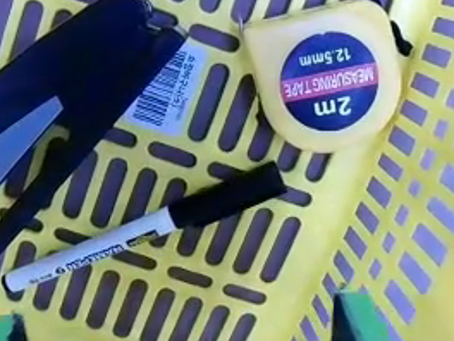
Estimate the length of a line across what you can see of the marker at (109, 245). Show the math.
Actual span ≈ 13.5 cm
Endpoints: (5, 287), (281, 177)
Span in pixels = √((281 - 5)² + (287 - 177)²) = 297 px
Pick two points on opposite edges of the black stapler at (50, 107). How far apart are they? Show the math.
Actual span ≈ 4.5 cm
Endpoints: (7, 66), (92, 147)
Span in pixels = √((92 - 7)² + (147 - 66)²) = 117 px
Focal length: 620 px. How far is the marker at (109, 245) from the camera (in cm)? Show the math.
Distance = focal length · actual span / span in pixels = 620 · 13.5 / 297 = 28.2 cm
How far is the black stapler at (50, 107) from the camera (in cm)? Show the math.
Distance = focal length · actual span / span in pixels = 620 · 4.5 / 117 = 23.8 cm
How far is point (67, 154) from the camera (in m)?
0.242
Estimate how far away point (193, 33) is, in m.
0.256
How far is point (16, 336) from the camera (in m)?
0.134
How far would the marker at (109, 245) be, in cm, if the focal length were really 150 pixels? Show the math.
Distance = focal length · actual span / span in pixels = 150 · 13.5 / 297 = 6.8 cm
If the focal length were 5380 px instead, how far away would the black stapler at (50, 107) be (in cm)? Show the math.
Distance = focal length · actual span / span in pixels = 5380 · 4.5 / 117 = 206.9 cm
